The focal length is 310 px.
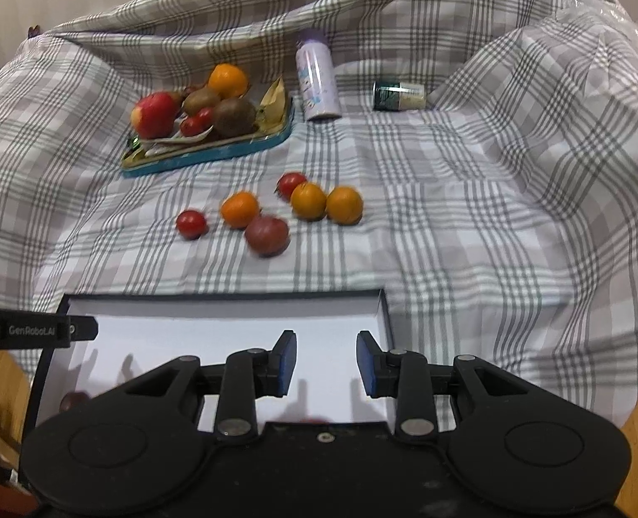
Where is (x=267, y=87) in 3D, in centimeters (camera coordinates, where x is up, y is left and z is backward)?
(31.6, 9.6, -50.8)

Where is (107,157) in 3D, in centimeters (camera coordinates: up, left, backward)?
(18.9, 39.2, -46.0)

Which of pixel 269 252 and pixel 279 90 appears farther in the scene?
pixel 279 90

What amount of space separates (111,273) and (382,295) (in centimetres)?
31.5

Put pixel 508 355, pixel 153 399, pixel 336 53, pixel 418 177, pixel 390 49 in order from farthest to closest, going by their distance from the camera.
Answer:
pixel 336 53 > pixel 390 49 > pixel 418 177 > pixel 508 355 > pixel 153 399

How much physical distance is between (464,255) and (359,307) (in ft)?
0.405

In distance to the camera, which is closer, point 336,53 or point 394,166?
point 394,166

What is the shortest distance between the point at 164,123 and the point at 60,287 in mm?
289

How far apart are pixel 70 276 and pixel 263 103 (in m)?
0.380

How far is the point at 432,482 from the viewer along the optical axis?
1.60 inches

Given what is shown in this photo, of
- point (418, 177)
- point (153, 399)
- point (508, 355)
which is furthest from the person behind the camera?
point (418, 177)

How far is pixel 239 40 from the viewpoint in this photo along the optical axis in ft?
1.474

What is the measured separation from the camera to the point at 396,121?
472mm

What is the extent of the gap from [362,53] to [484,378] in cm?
58.3

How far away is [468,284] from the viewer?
0.871 feet

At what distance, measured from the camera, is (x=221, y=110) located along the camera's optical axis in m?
0.394

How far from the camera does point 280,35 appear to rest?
45.2 centimetres

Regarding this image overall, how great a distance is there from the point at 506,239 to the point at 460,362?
0.872 feet

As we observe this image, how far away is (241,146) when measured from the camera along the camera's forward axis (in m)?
0.428

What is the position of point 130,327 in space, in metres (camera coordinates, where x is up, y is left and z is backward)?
(-0.069, 0.194, -0.273)

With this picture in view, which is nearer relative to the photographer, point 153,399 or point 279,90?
point 153,399

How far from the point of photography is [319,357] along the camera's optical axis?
0.247 m

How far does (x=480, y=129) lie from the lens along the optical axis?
41.4cm
